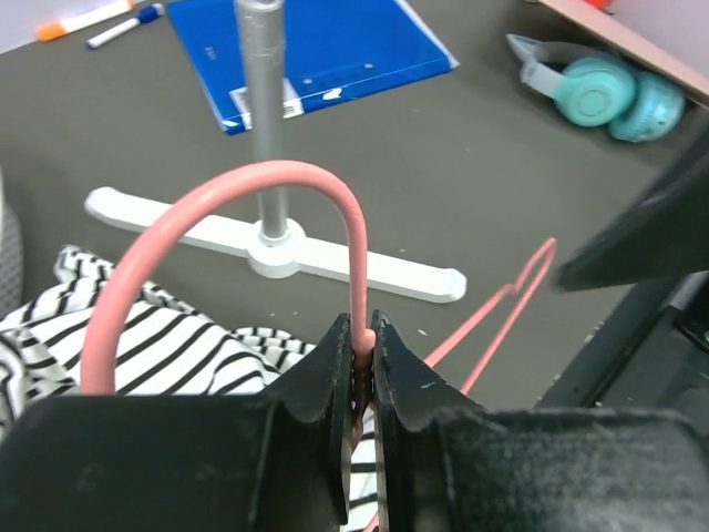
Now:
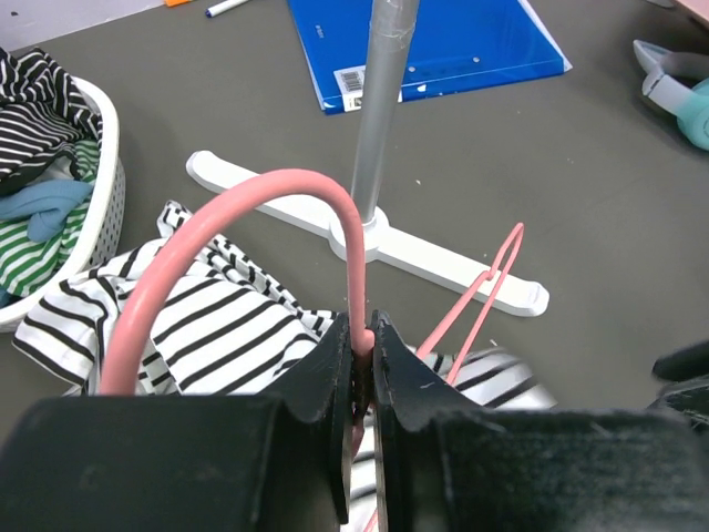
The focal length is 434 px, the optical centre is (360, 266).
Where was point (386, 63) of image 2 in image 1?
[263, 81]
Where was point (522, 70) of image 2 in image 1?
[412, 71]
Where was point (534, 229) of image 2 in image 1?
[443, 220]
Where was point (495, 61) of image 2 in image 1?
[387, 65]
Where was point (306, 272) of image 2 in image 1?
[229, 294]
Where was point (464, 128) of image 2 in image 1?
[366, 132]
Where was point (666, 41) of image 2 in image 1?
[535, 33]
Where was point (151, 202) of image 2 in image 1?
[50, 249]
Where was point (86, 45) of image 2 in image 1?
out of view
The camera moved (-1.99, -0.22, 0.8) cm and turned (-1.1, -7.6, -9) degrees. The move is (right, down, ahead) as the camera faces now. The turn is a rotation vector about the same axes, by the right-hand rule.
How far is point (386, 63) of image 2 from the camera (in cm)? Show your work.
In image 1: (263, 81)
Lens distortion: small
With the camera's turn undone = (263, 81) rotated by (1.1, 7.6, 9) degrees = (352, 66)
Shift in x = 352 - 386 = -34 px
Pixels from centre = 352 - 360 = -8 px
Depth = (focal length * move right - pixels from centre * move ahead) / shift = (434 * (-1.99) - (-8) * 0.8) / (-34) = (-863.66 - (-6.4)) / (-34) = -857.26 / (-34) = 25.2 cm
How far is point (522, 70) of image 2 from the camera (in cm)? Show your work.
In image 1: (412, 71)
Lens distortion: small
With the camera's turn undone = (412, 71) rotated by (1.1, 7.6, 9) degrees = (504, 70)
Shift in x = 504 - 522 = -18 px
Pixels from centre = 504 - 360 = 144 px
Depth = (focal length * move right - pixels from centre * move ahead) / shift = (434 * (-1.99) - 144 * 0.8) / (-18) = (-863.66 - 115.2) / (-18) = -978.86 / (-18) = 54.4 cm
